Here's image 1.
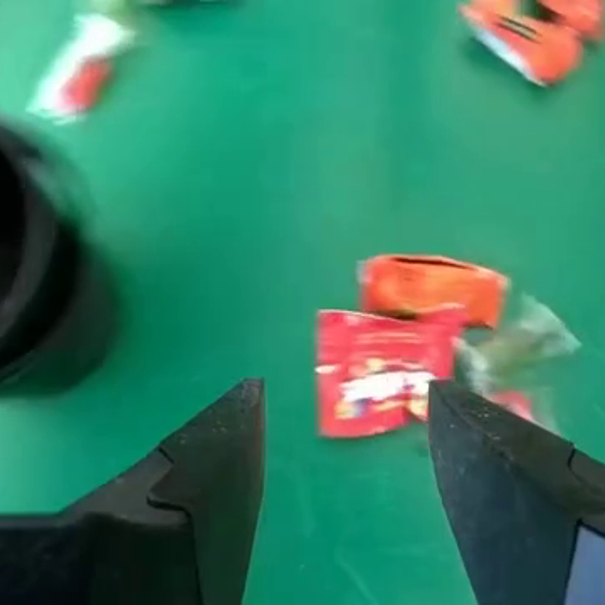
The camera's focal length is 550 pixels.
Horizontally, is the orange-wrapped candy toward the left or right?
Right
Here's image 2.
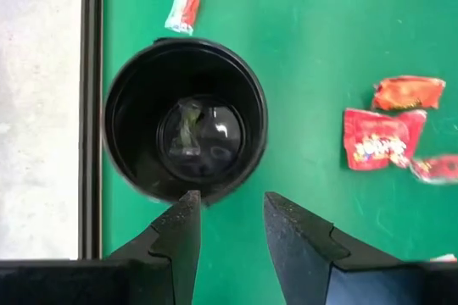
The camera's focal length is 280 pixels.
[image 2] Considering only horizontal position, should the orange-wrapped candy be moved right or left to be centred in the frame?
Left
